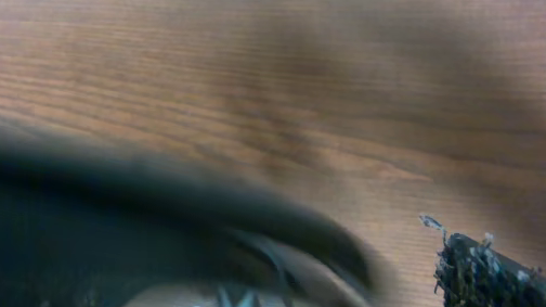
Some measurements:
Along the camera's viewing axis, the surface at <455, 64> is 321 mm out.
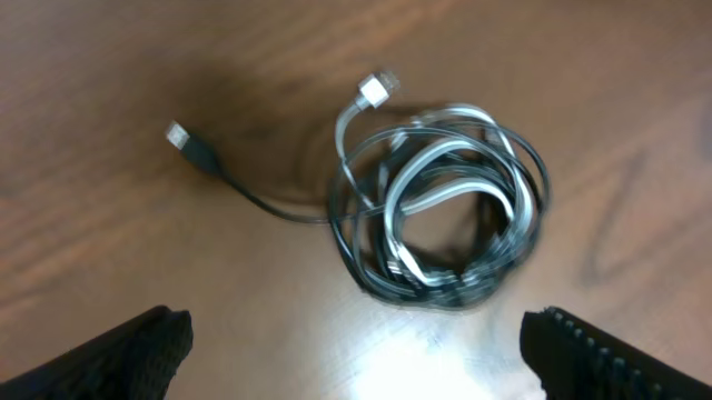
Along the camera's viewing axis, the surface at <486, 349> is 254 mm out.
